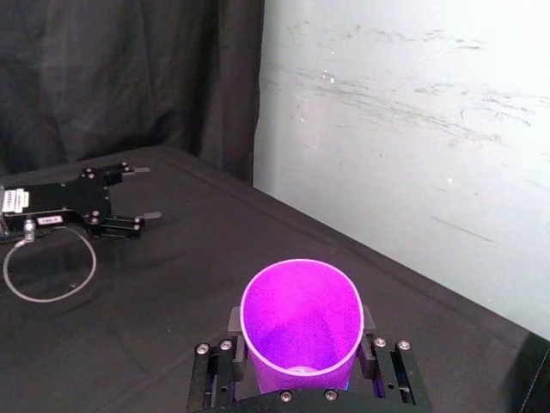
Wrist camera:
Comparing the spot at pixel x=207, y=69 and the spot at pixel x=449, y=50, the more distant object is the spot at pixel x=207, y=69.
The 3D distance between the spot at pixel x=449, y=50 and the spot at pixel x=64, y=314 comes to 70.2 cm.
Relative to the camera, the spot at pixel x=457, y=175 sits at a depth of 64.0 cm.
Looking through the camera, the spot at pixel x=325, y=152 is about 86.3 cm away.
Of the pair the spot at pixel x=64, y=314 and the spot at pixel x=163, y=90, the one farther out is the spot at pixel x=163, y=90.
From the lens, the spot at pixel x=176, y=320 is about 38.2 cm away.
